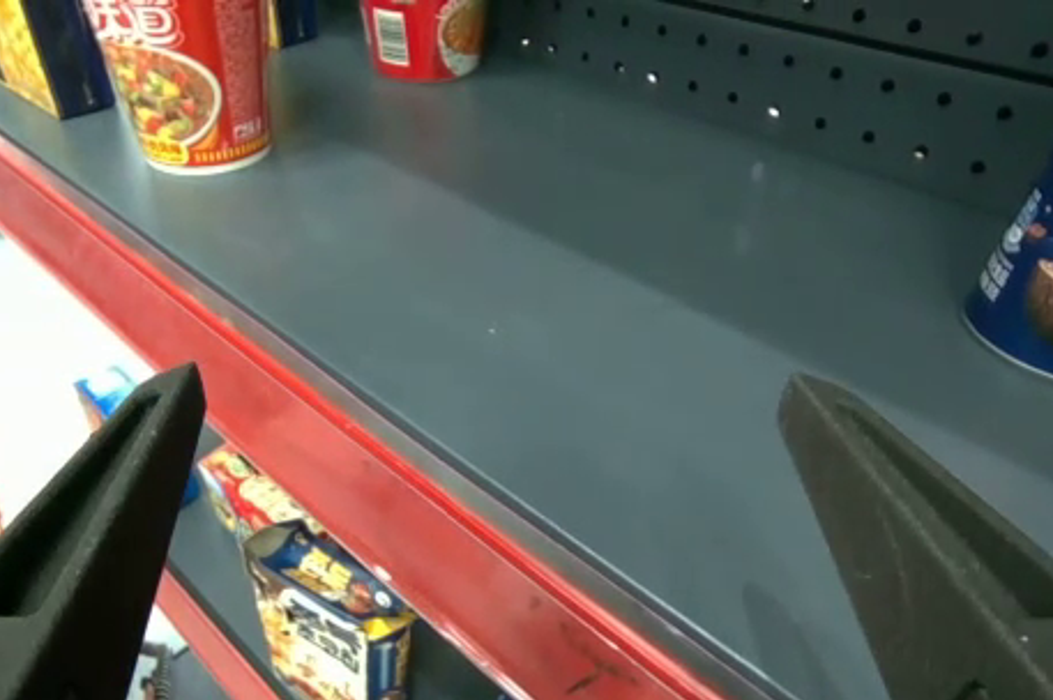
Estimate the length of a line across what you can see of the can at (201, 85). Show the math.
True size ≈ 7.0 cm
Edge pixels: (114, 88), (264, 83)
Size in pixels = √((264 − 114)² + (88 − 83)²) = 150 px
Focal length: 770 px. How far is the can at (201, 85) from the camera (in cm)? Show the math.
Depth = focal length × true size ÷ size in pixels = 770 × 7.0 ÷ 150 = 35.9 cm
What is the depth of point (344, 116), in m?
0.45
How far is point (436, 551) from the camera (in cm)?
25.9
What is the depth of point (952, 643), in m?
0.08
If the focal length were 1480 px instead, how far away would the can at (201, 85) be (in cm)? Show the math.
Depth = focal length × true size ÷ size in pixels = 1480 × 7.0 ÷ 150 = 69.1 cm
